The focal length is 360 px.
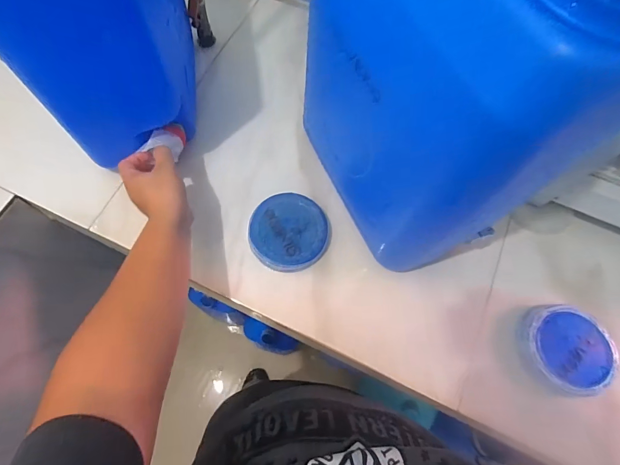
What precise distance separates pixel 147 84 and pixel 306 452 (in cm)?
45.9

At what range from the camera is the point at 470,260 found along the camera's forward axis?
0.57 metres

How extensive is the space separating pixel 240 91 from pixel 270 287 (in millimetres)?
373

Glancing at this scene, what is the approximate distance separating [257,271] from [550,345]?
41.4cm

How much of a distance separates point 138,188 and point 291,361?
1.18 meters

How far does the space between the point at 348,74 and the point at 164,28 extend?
0.800ft

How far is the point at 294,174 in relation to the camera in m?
0.61

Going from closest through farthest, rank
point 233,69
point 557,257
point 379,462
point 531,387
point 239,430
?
point 379,462
point 239,430
point 531,387
point 557,257
point 233,69

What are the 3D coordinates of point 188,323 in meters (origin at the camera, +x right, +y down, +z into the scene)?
(-0.470, 0.349, 1.345)

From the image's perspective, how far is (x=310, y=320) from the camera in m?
0.52

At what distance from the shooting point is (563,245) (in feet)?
1.88

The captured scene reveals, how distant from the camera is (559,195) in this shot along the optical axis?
0.56 m

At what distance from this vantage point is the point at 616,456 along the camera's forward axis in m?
0.49

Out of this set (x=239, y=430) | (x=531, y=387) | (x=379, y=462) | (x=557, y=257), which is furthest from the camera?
(x=557, y=257)

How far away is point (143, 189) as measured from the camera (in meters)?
0.46

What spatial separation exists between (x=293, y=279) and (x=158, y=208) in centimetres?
22.0

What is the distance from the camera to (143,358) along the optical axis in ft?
1.05

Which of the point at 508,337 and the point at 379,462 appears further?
the point at 508,337

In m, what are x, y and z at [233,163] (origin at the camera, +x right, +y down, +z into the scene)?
(-0.132, -0.118, 0.602)

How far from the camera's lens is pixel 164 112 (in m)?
0.49

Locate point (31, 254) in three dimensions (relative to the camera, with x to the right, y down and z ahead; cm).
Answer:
(-51.4, 4.1, 62.8)

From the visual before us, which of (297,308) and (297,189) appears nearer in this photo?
(297,308)
